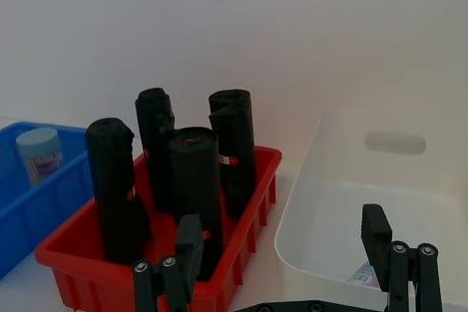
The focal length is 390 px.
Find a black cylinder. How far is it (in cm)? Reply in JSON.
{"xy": [193, 148], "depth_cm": 33.4}
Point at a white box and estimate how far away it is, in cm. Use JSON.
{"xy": [430, 168], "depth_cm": 51.3}
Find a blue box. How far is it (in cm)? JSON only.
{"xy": [5, 215], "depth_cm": 39.9}
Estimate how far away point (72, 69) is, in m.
0.68
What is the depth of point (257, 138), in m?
0.63
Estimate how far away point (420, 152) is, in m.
0.51
